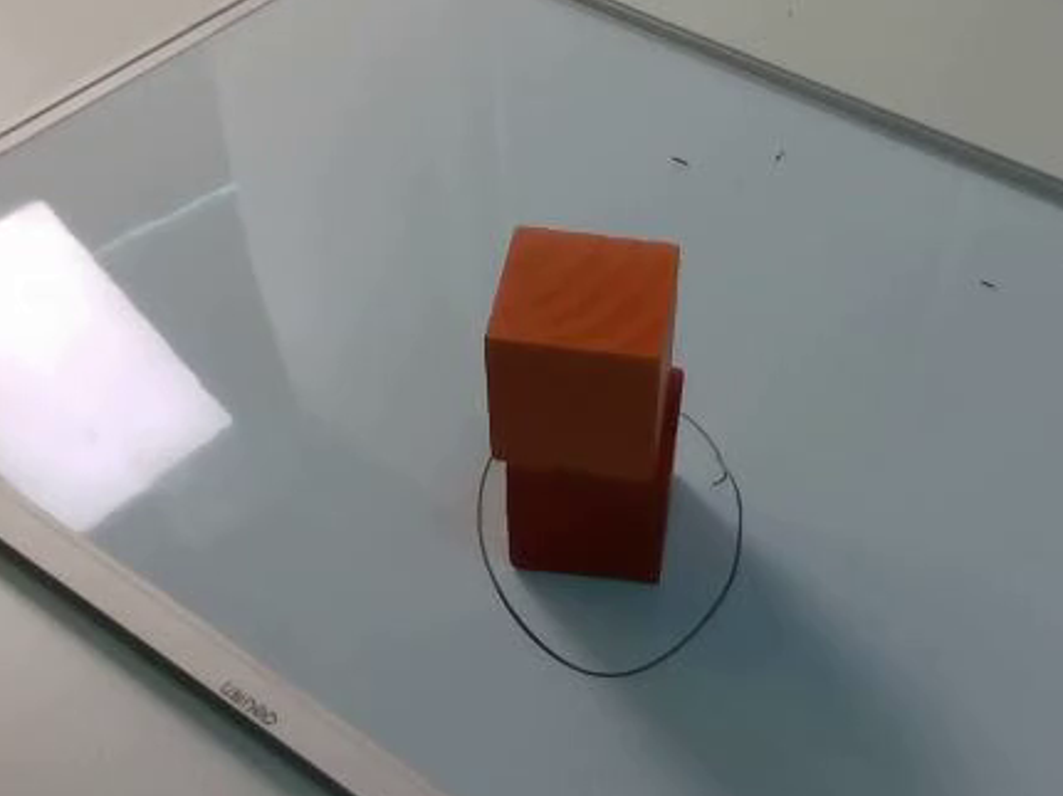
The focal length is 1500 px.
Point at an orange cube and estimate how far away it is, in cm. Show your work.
Location: (587, 305)
Endpoints: (564, 468), (592, 234)
Size in pixels = sqrt((592 - 564)**2 + (468 - 234)**2) = 236 px
Real size ~ 6.7 cm
Depth = focal length * real size / size in pixels = 1500 * 6.7 / 236 = 42.6 cm
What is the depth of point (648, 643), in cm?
46.4
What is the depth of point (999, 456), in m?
0.520
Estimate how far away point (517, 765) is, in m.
0.436
